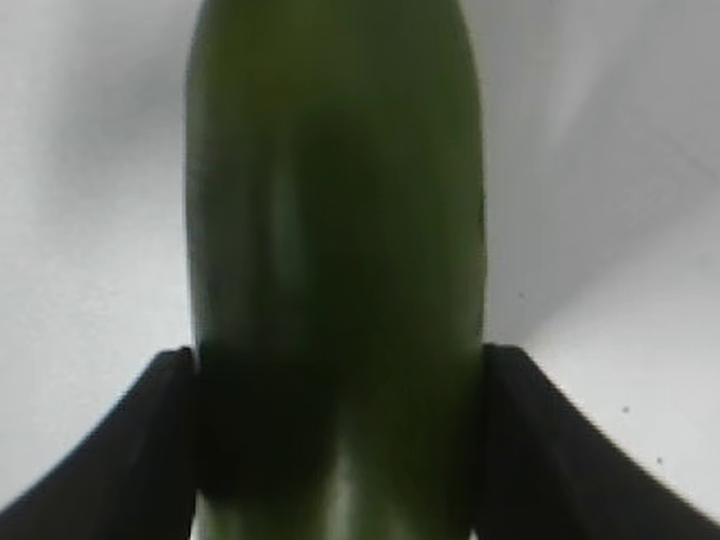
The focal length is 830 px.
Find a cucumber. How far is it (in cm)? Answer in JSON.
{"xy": [336, 188], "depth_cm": 9.6}
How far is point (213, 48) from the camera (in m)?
0.104
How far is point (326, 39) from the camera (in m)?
0.097
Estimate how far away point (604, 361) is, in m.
0.140
